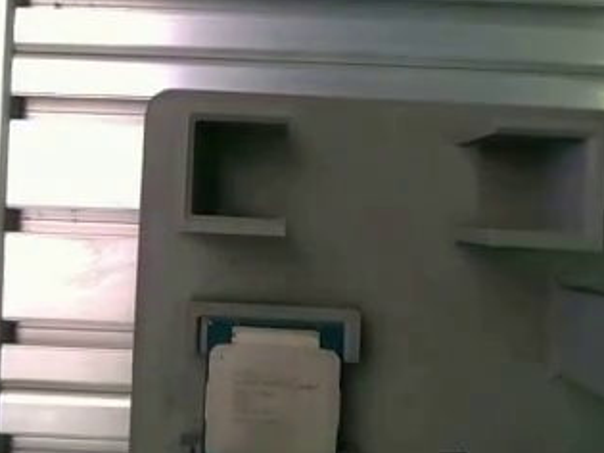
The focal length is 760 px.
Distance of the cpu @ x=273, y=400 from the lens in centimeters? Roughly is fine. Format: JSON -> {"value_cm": 25}
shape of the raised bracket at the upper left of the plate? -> It's a squared-off C shape, open on the right.
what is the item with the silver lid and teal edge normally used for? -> Processing instructions in a computer
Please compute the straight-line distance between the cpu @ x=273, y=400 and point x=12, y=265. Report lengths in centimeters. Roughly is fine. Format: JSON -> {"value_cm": 10}
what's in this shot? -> A grey fixture plate with raised corner brackets, lying on ridged metal, with a metal-lidded computer chip sitting against the lower bracket.
